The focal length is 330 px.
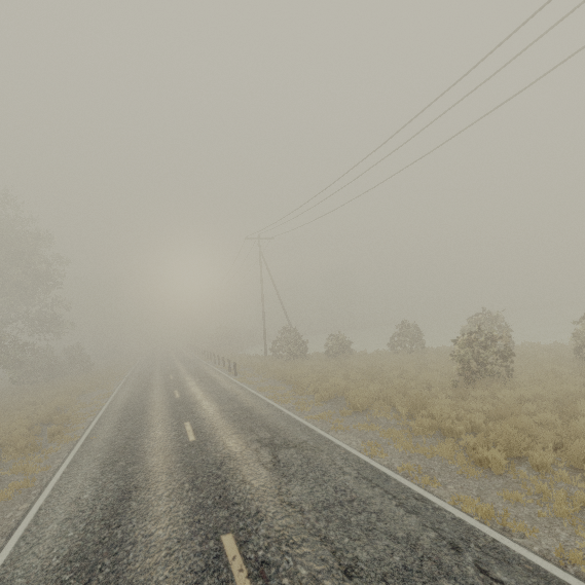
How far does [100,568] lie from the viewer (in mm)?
4860

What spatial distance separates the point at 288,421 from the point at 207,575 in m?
6.89

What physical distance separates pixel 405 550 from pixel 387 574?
0.57 meters

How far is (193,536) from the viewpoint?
536 cm

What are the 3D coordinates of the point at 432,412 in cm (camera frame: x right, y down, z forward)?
(417, 366, 990)

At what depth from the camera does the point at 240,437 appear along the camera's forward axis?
9893 mm

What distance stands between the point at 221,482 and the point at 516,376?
13.6 metres

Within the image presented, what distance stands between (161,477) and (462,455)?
7079 mm

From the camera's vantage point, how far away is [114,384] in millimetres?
26284

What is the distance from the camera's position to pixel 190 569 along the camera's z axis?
462 cm

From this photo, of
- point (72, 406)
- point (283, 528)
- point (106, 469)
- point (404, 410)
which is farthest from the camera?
point (72, 406)

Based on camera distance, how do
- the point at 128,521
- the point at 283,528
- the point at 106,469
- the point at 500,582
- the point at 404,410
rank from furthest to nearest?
1. the point at 404,410
2. the point at 106,469
3. the point at 128,521
4. the point at 283,528
5. the point at 500,582

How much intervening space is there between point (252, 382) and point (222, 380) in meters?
2.53

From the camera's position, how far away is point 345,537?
5.02m

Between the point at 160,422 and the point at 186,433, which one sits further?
the point at 160,422

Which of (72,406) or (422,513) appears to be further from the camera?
(72,406)

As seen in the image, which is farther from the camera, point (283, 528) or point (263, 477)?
point (263, 477)

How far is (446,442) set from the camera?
8545 mm

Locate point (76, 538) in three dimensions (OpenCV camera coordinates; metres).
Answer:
(-3.92, 4.48, 5.71)

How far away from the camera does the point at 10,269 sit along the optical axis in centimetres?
2563

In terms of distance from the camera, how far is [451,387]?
13417mm

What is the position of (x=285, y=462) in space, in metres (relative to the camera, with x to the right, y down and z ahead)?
(-0.19, 4.17, 7.90)
